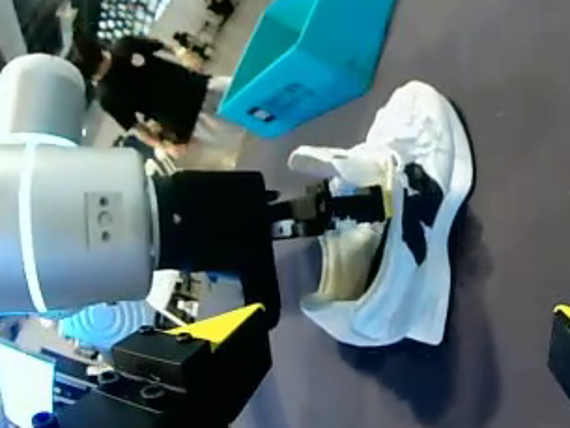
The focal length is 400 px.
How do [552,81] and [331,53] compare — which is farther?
[331,53]

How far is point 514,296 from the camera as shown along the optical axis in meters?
0.27

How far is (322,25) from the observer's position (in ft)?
1.78

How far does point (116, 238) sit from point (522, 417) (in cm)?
30.0

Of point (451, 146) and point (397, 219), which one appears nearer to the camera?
point (397, 219)

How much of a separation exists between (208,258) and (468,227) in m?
0.24

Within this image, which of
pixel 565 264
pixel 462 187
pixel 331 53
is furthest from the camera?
pixel 331 53

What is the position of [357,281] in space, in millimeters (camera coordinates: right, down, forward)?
(65, 62, 353)

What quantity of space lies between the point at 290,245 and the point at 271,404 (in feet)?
0.84

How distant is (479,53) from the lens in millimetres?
387

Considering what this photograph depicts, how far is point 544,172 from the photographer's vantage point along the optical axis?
0.28m

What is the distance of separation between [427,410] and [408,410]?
0.02 metres

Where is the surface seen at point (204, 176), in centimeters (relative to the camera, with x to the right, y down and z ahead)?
(-5.3, -2.3, 25.4)

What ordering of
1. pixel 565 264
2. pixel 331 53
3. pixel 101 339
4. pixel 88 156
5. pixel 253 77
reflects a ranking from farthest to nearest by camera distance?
pixel 101 339 > pixel 253 77 > pixel 331 53 > pixel 565 264 > pixel 88 156

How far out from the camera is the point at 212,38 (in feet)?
22.73

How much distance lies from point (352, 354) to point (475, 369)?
16.9 centimetres

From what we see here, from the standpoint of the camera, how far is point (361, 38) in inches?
22.69

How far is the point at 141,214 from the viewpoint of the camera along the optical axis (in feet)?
0.69

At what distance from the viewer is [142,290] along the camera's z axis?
0.736 ft

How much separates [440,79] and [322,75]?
0.20 meters

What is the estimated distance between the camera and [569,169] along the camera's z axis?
25.5 cm

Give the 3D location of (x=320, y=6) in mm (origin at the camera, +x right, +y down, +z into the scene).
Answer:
(39, -313, 542)

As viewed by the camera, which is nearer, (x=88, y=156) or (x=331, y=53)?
(x=88, y=156)
